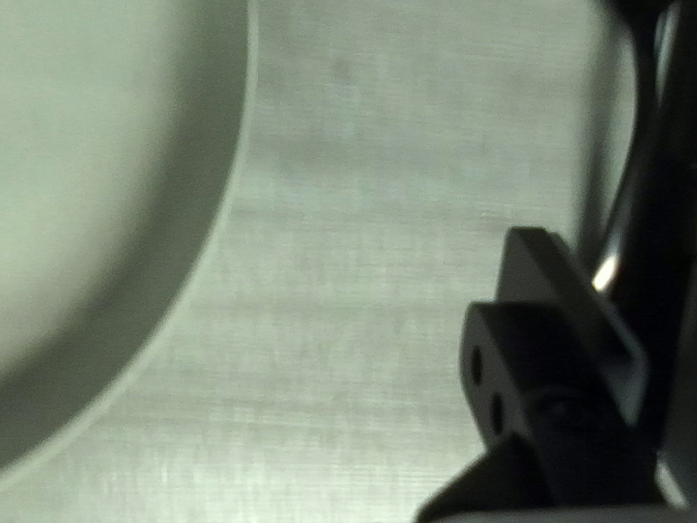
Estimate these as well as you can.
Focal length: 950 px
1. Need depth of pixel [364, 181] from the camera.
26.7 centimetres
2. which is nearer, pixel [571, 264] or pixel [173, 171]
pixel [571, 264]
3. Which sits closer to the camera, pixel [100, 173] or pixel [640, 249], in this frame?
pixel [640, 249]
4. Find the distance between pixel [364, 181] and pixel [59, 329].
9.2 centimetres
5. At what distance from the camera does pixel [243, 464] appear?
27.1 centimetres
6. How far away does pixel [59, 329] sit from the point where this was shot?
24.4 centimetres
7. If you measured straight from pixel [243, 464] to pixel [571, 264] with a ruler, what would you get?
15.3 centimetres
